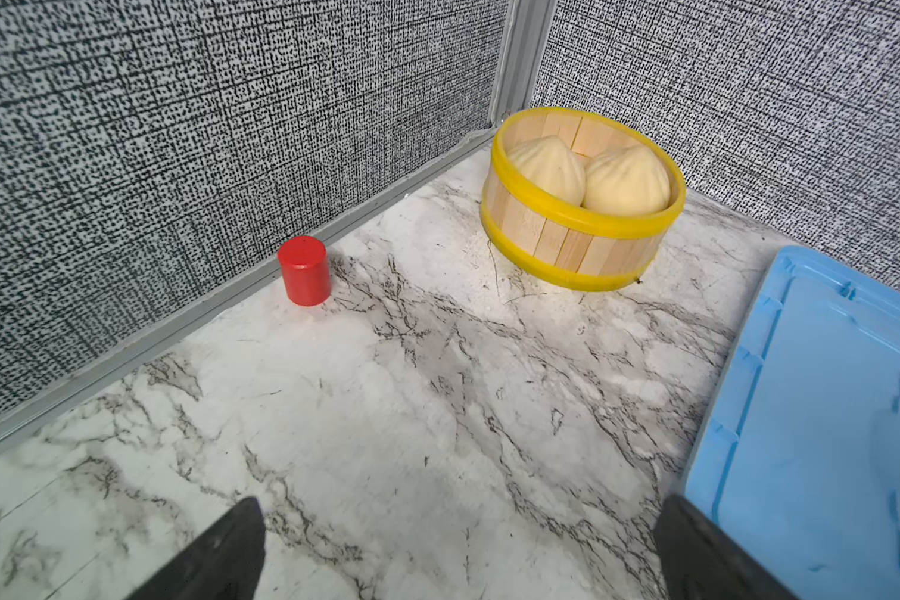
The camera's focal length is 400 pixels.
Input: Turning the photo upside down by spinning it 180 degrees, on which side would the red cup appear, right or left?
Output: right
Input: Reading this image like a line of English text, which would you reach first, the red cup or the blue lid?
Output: the red cup
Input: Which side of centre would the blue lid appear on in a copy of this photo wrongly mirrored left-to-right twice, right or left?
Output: right
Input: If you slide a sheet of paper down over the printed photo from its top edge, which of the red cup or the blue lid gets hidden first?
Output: the red cup
